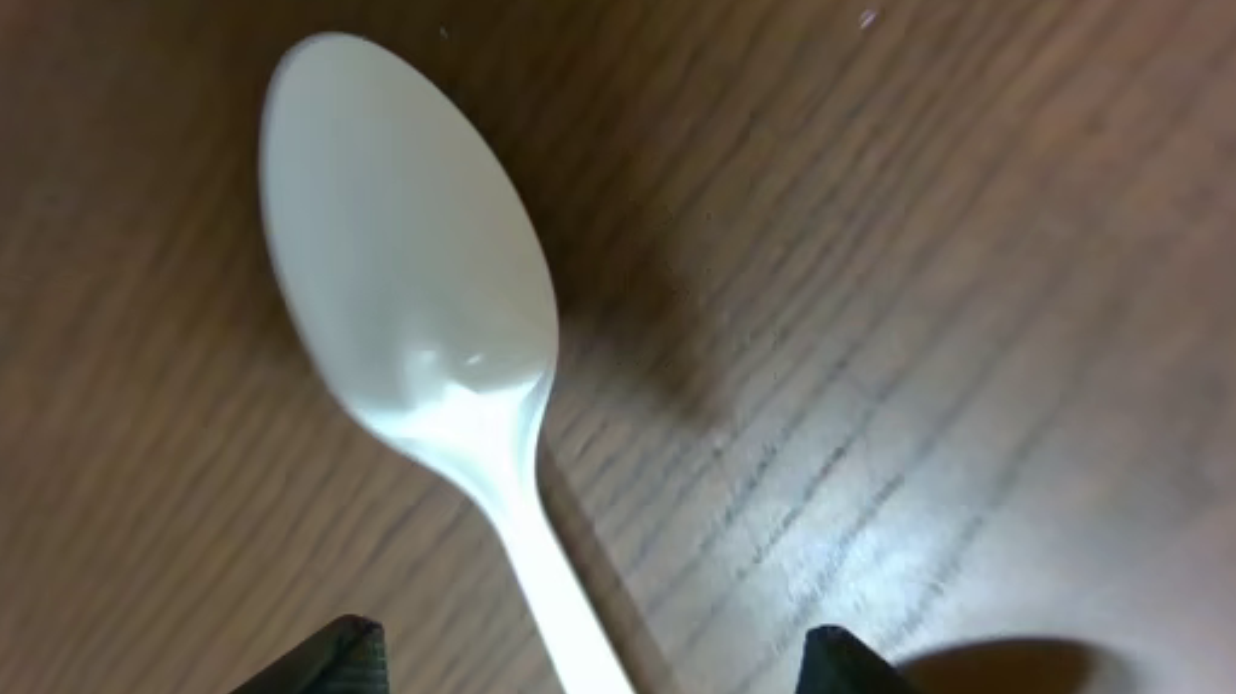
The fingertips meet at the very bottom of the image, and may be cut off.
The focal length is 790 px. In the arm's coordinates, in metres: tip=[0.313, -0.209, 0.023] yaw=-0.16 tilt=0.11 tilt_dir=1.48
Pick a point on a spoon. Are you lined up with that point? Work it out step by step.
Spoon: pixel (409, 264)
Spot straight below the gripper: (589, 545)
Gap right in the picture ≈ -0.025 m
Gap up in the picture ≈ 0.046 m
Picture right, in the arm's axes = (cos(yaw), sin(yaw)) = (cos(-0.16), sin(-0.16)) = (0.987, -0.159)
Picture up, in the arm's axes = (-sin(yaw), cos(yaw)) = (0.159, 0.987)
Move = gap right × picture right + gap up × picture up = -0.025 × (0.987, -0.159) + 0.046 × (0.159, 0.987) = (-0.017, 0.049) m
Target = tip + move = (0.313, -0.209) + (-0.017, 0.049) = (0.296, -0.160) m
Length of the move = √((-0.017)² + 0.049²) = 0.052 m
Lined up (within 0.02 m)? 0.052 ≥ 0.02, so no
